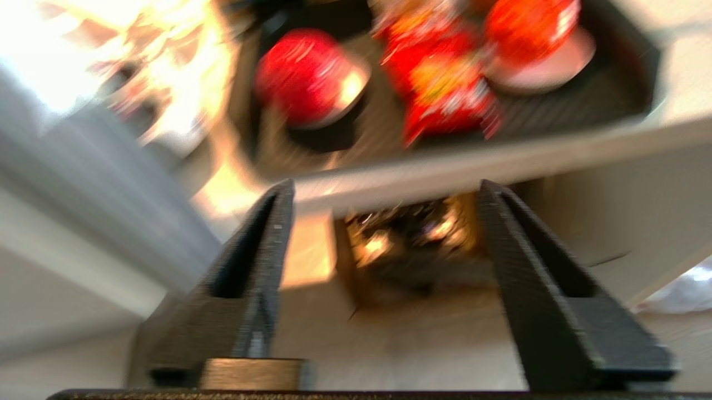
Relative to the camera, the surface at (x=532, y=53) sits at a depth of 35.2 centimetres.
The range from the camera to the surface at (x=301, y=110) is 35.8 centimetres.
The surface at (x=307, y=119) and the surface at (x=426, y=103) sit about 12.1 centimetres from each other.
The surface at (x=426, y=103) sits 34.2 centimetres from the camera.
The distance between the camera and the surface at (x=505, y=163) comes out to 34.4 centimetres.
